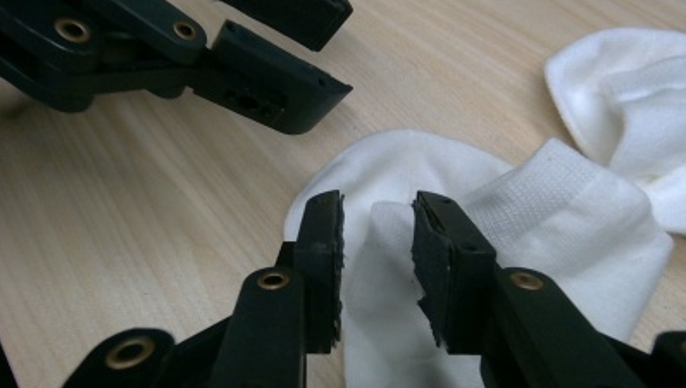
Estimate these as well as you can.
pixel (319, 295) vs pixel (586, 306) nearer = pixel (319, 295)
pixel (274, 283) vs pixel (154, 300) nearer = pixel (274, 283)
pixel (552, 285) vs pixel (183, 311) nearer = pixel (552, 285)
